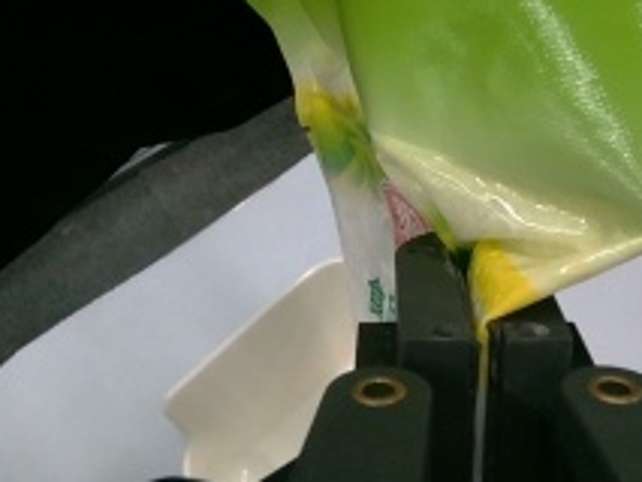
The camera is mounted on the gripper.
Query: For this image, determine the depth of the surface at (103, 257). Answer in inches. A rough figure will do. Spell it out.
Result: Fifty-seven inches.
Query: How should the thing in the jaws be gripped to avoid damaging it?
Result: Gently, so the plastic doesn't tear.
Query: Can you estimate how far the surface at (595, 381) is from the surface at (22, 450)? Answer in inches. A rough figure will do. Spell it out.
Result: Eighteen inches.
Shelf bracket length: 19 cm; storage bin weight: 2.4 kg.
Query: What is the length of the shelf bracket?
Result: 19 cm
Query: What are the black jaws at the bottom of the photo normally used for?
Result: Gripping and holding objects.
Query: Looking at this photo, is the tray at (269, 393) farther from the camera than the surface at (616, 417)? (yes/no)
Result: Yes.
Query: Could you work out the distance between the surface at (46, 263) and the tray at (269, 393)? Answer in inches. A rough figure will do. Spell it out.
Result: Forty-nine inches.
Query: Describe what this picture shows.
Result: A black gripper holds a shiny green, white and yellow plastic package above a white surface, with a cream-coloured plastic object behind it.
